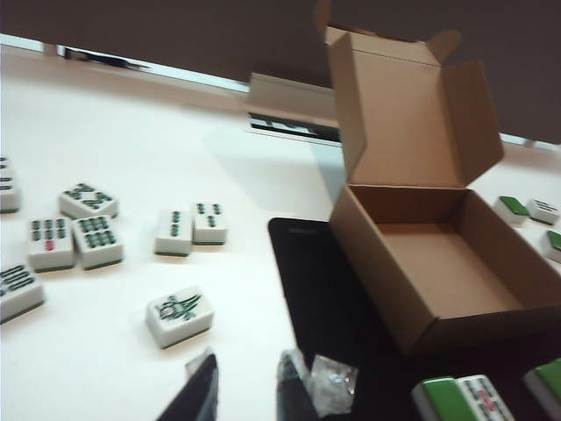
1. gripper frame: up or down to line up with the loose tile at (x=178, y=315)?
down
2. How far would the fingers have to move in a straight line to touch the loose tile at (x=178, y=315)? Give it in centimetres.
22.9 cm
